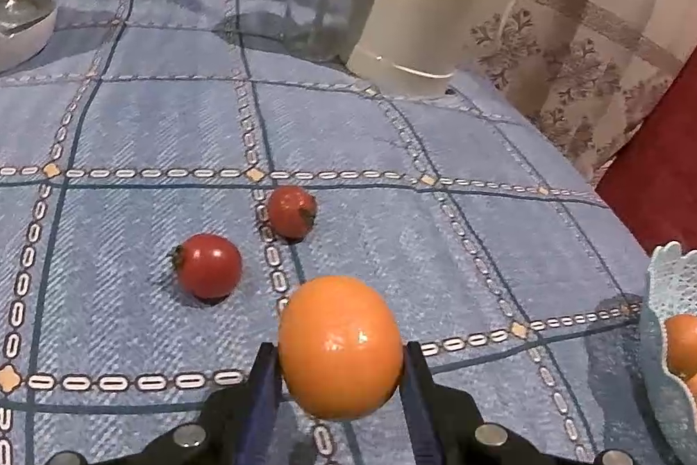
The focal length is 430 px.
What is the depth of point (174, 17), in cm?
40.0
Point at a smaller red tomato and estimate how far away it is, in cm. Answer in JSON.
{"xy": [207, 264], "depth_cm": 17.4}
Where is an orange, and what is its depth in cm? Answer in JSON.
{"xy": [338, 333], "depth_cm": 10.7}
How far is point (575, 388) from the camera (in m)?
0.20
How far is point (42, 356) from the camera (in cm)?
14.1
